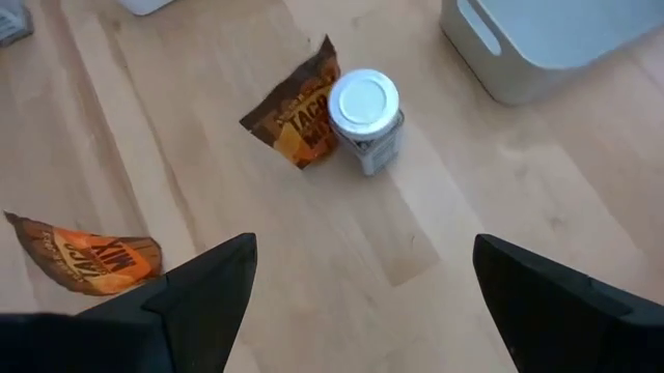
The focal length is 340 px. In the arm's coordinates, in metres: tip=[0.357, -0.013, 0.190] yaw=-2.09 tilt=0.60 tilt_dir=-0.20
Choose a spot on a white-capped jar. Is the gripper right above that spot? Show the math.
White-capped jar: pixel (363, 105)
Where the gripper would land: (392, 253)
Offset right in the picture: about -0.010 m
Offset up in the picture: about 0.090 m
Picture right, in the arm's axes = (cos(yaw), sin(yaw)) = (cos(-2.09), sin(-2.09)) = (-0.496, -0.868)
Picture up, in the arm's axes = (-sin(yaw), cos(yaw)) = (0.868, -0.496)
Move = offset right * picture right + offset up * picture up = -0.010 * (-0.496, -0.868) + 0.090 * (0.868, -0.496) = (0.083, -0.036) m
Target = tip + move = (0.357, -0.013) + (0.083, -0.036) = (0.440, -0.049) m
Length of the move = sqrt(0.083^2 + (-0.036)^2) = 0.090 m
Lined up (within 0.02 m)? 0.090 >= 0.02, so no
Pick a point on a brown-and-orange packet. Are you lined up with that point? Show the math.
Brown-and-orange packet: pixel (286, 120)
Where the gripper would land: (392, 253)
Offset right in the picture: about -0.067 m
Offset up in the picture: about 0.091 m
Picture right, in the arm's axes = (cos(yaw), sin(yaw)) = (cos(-2.09), sin(-2.09)) = (-0.496, -0.868)
Picture up, in the arm's axes = (-sin(yaw), cos(yaw)) = (0.868, -0.496)
Move = offset right * picture right + offset up * picture up = -0.067 * (-0.496, -0.868) + 0.091 * (0.868, -0.496) = (0.112, 0.013) m
Target = tip + move = (0.357, -0.013) + (0.112, 0.013) = (0.469, 0.000) m
Length of the move = sqrt(0.112^2 + 0.013^2) = 0.113 m
Lined up (within 0.02 m)? 0.113 >= 0.02, so no
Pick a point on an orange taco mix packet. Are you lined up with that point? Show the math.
Orange taco mix packet: pixel (98, 264)
Where the gripper would land: (392, 253)
Offset right in the picture: about -0.232 m
Offset up in the picture: about -0.011 m
Picture right, in the arm's axes = (cos(yaw), sin(yaw)) = (cos(-2.09), sin(-2.09)) = (-0.496, -0.868)
Picture up, in the arm's axes = (-sin(yaw), cos(yaw)) = (0.868, -0.496)
Move = offset right * picture right + offset up * picture up = -0.232 * (-0.496, -0.868) + (-0.011) * (0.868, -0.496) = (0.106, 0.207) m
Target = tip + move = (0.357, -0.013) + (0.106, 0.207) = (0.463, 0.194) m
Length of the move = sqrt(0.106^2 + 0.207^2) = 0.233 m
Lined up (within 0.02 m)? 0.233 >= 0.02, so no
